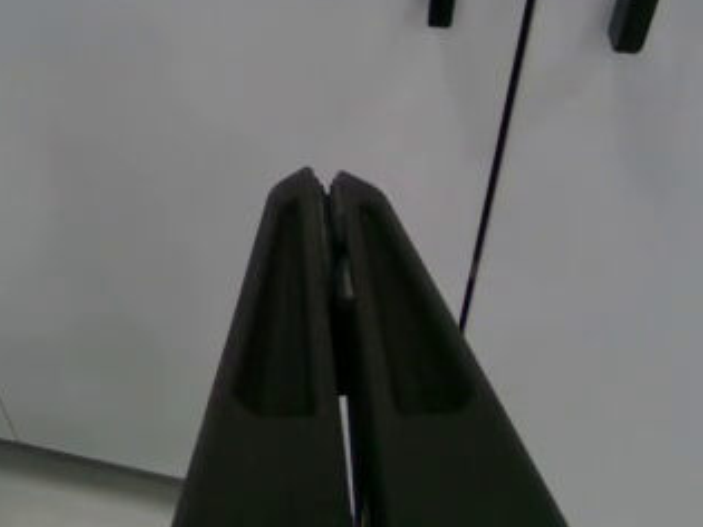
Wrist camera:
<question>Estimate depth: the point at <168, 336>. (in cm)</question>
<answer>Maybe 53.9 centimeters.</answer>
<question>the camera and the point at <632, 403> less than 100 centimeters apart? (Y/N)</question>
<answer>Y.</answer>
<question>The point at <1, 476> — depth? (in cm)</question>
<answer>Roughly 71.5 centimeters.</answer>
<question>How far back from the lens is the point at <117, 333>? (in cm)</question>
<answer>54.7 centimeters, roughly.</answer>
<question>If I'm looking through this camera, how far away is the point at <487, 286>? (in cm)</question>
<answer>The depth is 45.9 centimeters.</answer>
<question>What is the depth value of the point at <114, 371>? (in cm)</question>
<answer>Estimated at 58.2 centimeters.</answer>
<question>How far is the point at <201, 365> from the point at <1, 476>? (in cm)</question>
<answer>Estimated: 32.2 centimeters.</answer>
<question>Work out how far the point at <168, 336> is from the point at <487, 286>. (in cm)</question>
<answer>Straight line: 23.9 centimeters.</answer>
